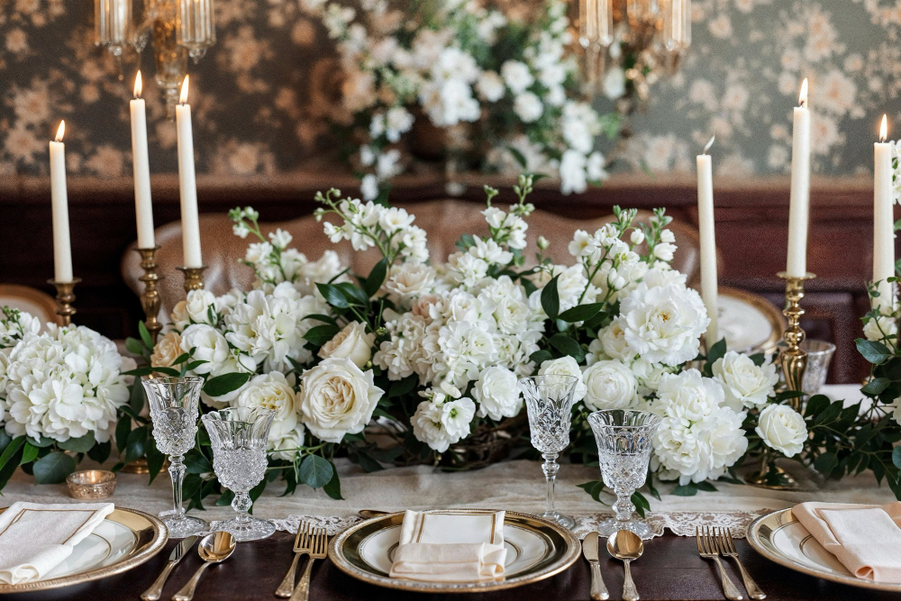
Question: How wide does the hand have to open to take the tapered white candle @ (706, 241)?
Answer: 2 cm.

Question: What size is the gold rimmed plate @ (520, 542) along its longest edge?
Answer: 29 cm.

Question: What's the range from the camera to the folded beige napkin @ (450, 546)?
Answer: 152 cm.

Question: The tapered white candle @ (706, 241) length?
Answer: 29 cm.

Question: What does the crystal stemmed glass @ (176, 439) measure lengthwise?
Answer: 20 cm.

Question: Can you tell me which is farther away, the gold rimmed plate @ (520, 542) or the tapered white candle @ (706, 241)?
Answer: The tapered white candle.

